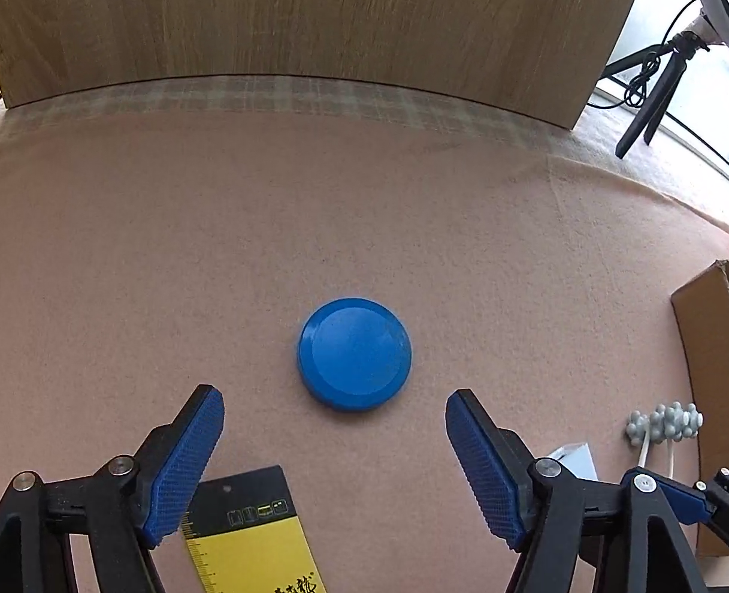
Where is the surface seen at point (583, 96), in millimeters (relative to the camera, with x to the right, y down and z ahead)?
(220, -193, 277)

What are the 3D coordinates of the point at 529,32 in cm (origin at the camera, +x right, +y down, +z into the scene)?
(14.1, -21.4, 22.3)

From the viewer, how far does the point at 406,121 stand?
0.248 meters

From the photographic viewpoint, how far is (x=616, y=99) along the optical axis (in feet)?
1.297

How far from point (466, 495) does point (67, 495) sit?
0.161 m

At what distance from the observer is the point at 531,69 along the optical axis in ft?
0.836

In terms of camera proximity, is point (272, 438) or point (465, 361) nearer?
point (272, 438)

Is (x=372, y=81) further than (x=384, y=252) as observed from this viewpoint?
Yes

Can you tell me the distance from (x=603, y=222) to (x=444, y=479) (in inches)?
9.51

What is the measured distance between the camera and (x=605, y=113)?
374 mm

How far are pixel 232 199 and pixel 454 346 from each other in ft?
0.463

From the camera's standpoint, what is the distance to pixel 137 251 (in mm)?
164

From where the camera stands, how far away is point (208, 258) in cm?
17.1

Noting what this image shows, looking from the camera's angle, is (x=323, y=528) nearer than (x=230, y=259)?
Yes

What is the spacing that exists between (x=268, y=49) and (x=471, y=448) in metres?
0.276

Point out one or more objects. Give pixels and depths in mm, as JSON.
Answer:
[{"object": "pink bench", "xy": [94, 255], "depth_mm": 156}, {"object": "blue lid", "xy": [354, 355], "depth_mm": 156}]

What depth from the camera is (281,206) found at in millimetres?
193

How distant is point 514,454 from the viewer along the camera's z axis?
0.081 meters
